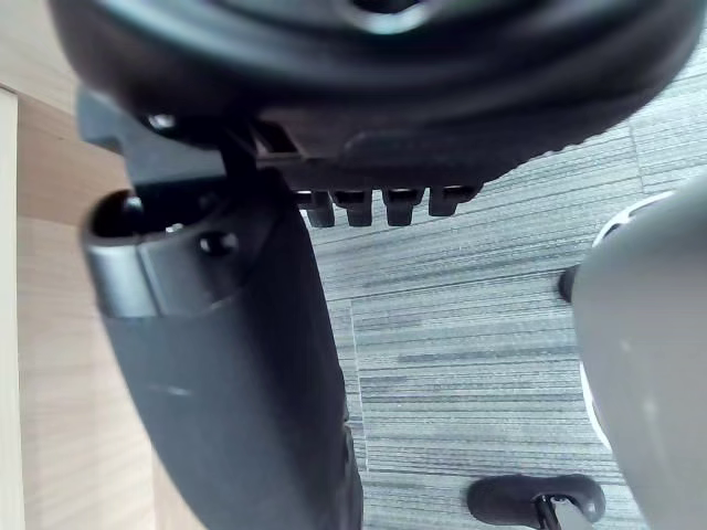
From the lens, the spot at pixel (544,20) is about 4.1cm away.
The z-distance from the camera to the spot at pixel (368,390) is 59.5cm.
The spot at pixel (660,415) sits 14.3cm from the camera.
